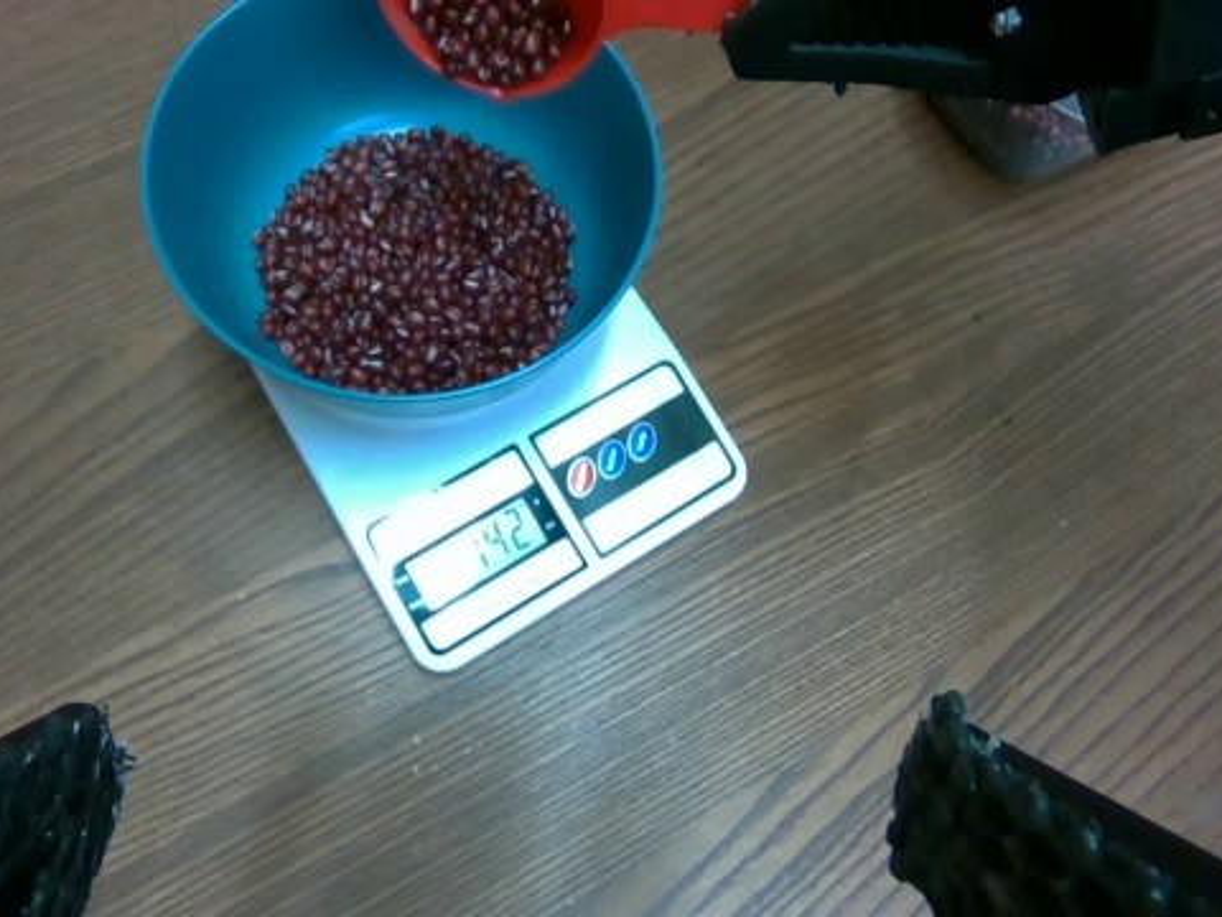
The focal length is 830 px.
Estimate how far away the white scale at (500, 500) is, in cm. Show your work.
Real size ≈ 15.1 cm
Edges: (345, 529), (674, 346)
Size in pixels = sqrt((674 - 345)^2 + (529 - 346)^2) = 376 px
Distance = focal length * real size / size in pixels = 830 * 15.1 / 376 = 33.3 cm
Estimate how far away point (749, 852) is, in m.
0.308
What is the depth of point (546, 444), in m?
0.327
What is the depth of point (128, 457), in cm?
33.7
